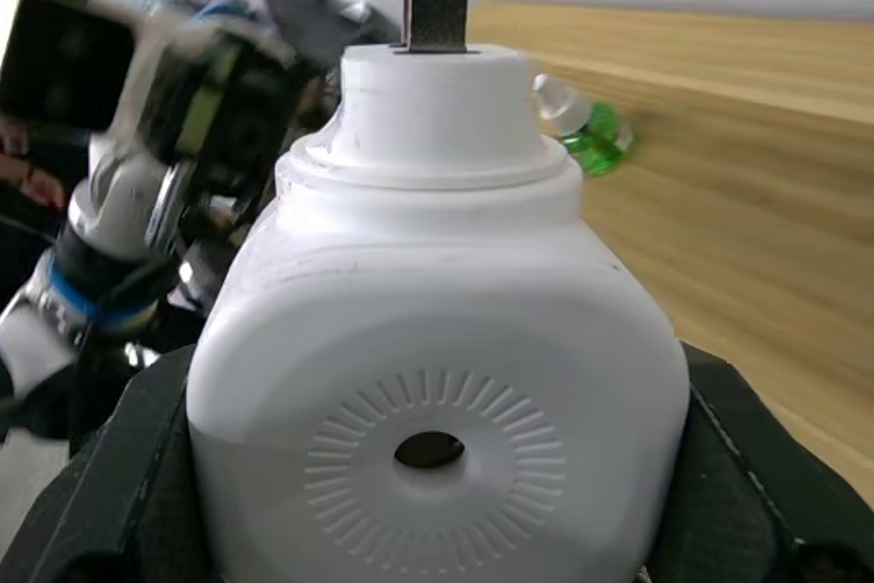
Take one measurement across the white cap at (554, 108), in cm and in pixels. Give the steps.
Actual size ≈ 2.4 cm
Endpoints: (545, 120), (572, 87)
Size in pixels = √((572 − 545)² + (120 − 87)²) = 43 px
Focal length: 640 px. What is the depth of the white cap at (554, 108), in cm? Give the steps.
Depth = focal length × actual size ÷ size in pixels = 640 × 2.4 ÷ 43 = 35.7 cm
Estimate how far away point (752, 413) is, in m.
0.070
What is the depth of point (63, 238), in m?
0.322
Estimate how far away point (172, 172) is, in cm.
19.8
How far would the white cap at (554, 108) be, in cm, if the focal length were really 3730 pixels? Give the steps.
Depth = focal length × actual size ÷ size in pixels = 3730 × 2.4 ÷ 43 = 208.2 cm
